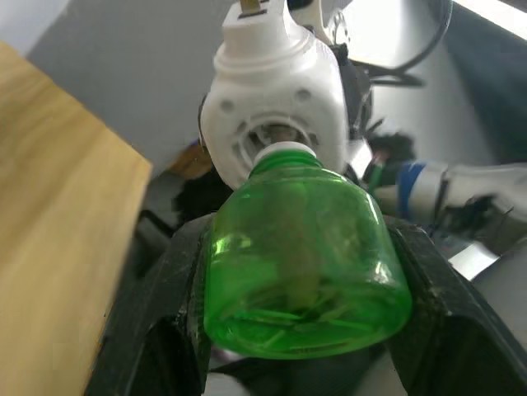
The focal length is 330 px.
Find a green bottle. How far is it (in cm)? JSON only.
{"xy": [306, 282], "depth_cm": 5.9}
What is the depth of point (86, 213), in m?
0.396
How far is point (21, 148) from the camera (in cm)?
37.4
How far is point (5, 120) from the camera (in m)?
0.380
